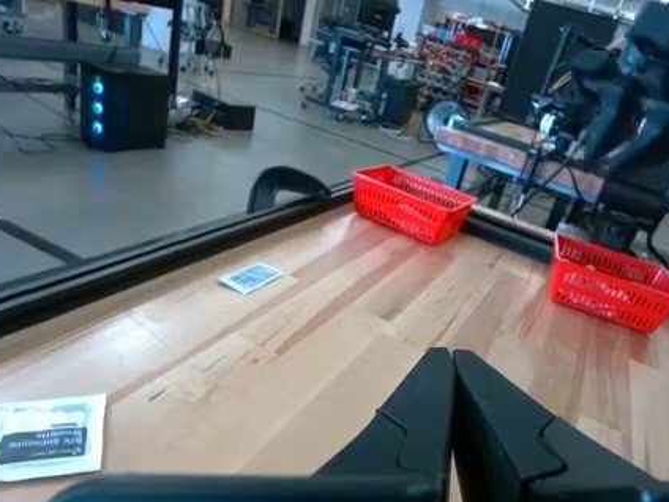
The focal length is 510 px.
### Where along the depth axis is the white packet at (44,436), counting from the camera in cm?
26.9 centimetres

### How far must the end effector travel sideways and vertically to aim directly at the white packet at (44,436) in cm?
left 20.5 centimetres, down 11.0 centimetres

